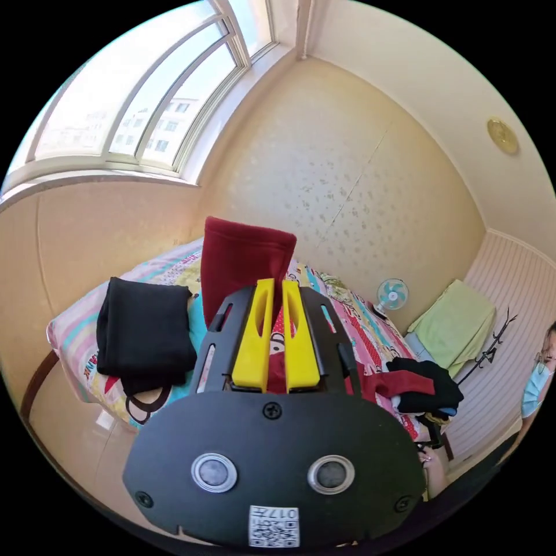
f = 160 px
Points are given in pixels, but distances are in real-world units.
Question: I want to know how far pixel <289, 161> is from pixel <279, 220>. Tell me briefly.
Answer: The 3D distance between pixel <289, 161> and pixel <279, 220> comes to 0.67 metres.

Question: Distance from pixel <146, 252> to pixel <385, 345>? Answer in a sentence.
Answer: Pixel <146, 252> lies at a distance from pixel <385, 345> of about 2.23 metres.

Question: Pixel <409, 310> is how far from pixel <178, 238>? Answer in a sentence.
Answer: Measured in 3D, the distance from pixel <178, 238> to pixel <409, 310> is 3.36 metres.

